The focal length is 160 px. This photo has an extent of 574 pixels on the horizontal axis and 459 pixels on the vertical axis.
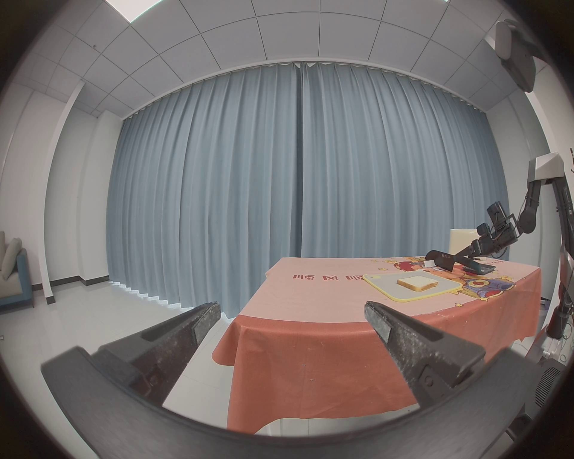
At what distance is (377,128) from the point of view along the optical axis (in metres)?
1.211

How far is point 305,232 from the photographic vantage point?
1241 mm

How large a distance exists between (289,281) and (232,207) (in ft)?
3.624

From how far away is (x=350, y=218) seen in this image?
1229 millimetres

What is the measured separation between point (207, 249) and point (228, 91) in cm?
179.6

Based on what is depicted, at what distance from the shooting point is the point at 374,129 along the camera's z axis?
1.214 metres

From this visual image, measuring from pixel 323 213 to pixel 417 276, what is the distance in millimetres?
938

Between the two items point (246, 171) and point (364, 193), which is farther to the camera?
point (246, 171)

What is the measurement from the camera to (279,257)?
1.278 metres

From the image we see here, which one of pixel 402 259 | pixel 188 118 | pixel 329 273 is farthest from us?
pixel 188 118

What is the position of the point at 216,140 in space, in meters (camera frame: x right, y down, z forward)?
(-0.705, -0.889, 1.353)

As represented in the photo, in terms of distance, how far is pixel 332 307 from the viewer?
10.93 inches

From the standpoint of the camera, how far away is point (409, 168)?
45.60 inches

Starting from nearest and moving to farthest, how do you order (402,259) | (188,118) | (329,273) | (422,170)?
(329,273) → (402,259) → (422,170) → (188,118)

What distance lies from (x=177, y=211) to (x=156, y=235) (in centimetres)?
43.3

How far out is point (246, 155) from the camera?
132.4cm

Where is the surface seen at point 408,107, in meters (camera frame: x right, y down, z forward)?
(1.342, -1.338, 1.152)

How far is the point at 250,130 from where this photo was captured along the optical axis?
1.310 meters

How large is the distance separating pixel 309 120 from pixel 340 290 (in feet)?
4.828

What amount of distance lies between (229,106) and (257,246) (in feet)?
5.072

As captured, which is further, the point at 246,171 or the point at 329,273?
the point at 246,171

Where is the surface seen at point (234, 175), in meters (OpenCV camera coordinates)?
(-0.480, -0.488, 1.348)

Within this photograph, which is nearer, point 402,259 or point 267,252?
point 402,259
